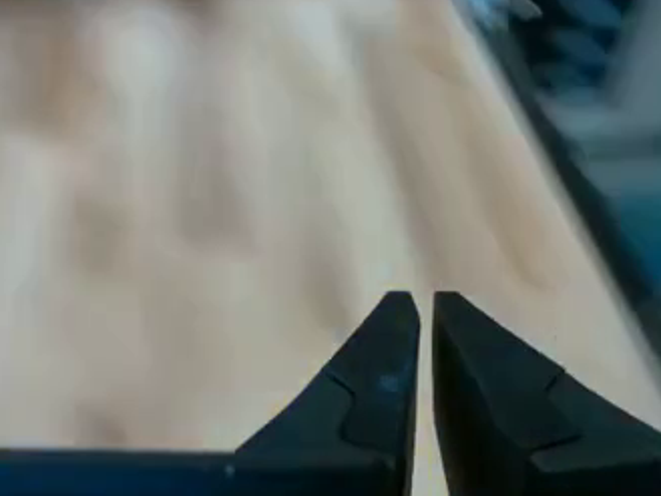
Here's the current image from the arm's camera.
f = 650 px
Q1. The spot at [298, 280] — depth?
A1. 33.2 cm

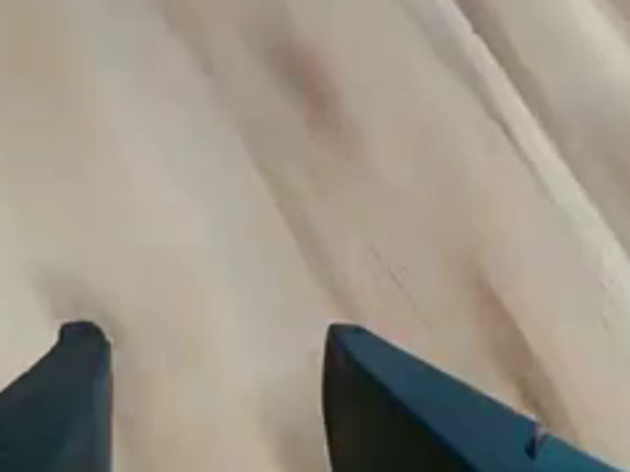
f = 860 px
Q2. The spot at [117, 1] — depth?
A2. 32.8 cm

